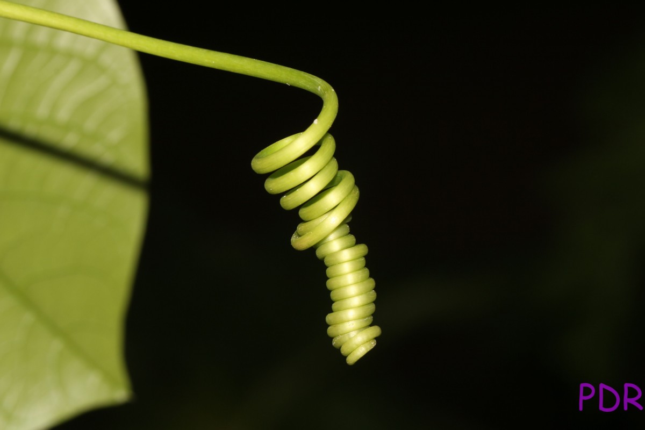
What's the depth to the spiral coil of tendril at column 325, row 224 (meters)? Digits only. 0.104
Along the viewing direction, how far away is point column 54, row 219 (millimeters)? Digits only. 134
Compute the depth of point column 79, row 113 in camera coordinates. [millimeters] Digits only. 134
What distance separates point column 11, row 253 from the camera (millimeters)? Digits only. 131
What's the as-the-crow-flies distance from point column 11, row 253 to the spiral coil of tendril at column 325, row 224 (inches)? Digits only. 2.0
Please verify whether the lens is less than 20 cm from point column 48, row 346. Yes
